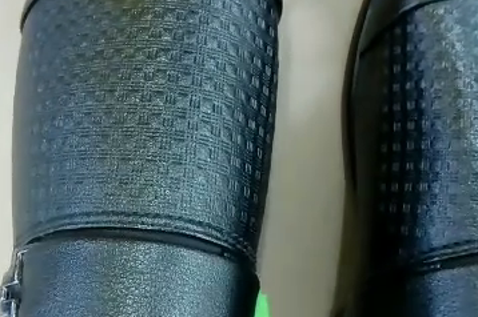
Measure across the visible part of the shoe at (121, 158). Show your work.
Actual size ~ 7.0 cm
Edge pixels: (14, 148), (268, 172)
Apparent size = sqrt((268 - 14)**2 + (172 - 148)**2) = 255 px
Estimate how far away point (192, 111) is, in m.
0.113
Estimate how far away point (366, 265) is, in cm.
14.5
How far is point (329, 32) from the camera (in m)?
0.167
